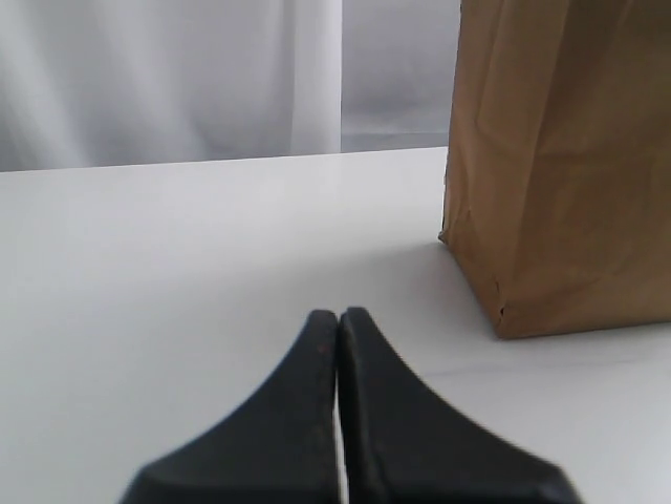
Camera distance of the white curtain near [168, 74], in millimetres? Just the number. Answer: 647
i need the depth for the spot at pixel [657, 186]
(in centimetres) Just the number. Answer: 30.2
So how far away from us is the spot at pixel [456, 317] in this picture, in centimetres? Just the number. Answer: 39.2
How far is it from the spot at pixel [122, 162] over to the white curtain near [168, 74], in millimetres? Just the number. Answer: 143
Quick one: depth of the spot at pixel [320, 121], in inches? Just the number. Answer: 26.9
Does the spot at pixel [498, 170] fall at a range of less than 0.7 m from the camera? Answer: Yes.
